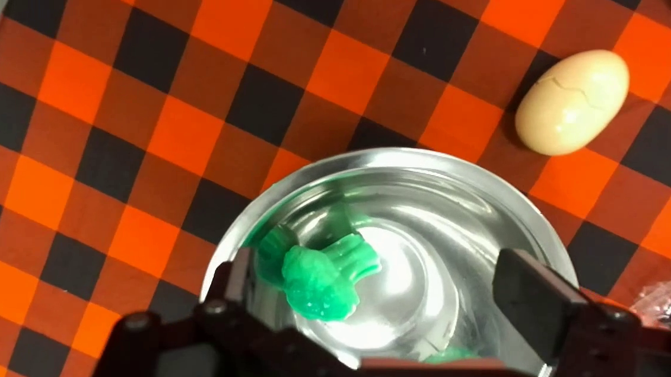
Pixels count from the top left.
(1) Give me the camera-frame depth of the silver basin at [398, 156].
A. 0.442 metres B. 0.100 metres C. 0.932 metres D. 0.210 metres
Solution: D
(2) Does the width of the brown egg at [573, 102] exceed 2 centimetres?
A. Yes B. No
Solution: A
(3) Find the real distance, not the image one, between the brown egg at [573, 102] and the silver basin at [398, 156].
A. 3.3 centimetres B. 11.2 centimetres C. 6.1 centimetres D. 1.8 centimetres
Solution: B
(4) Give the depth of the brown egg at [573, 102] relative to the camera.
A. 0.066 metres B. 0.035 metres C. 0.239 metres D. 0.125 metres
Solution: C
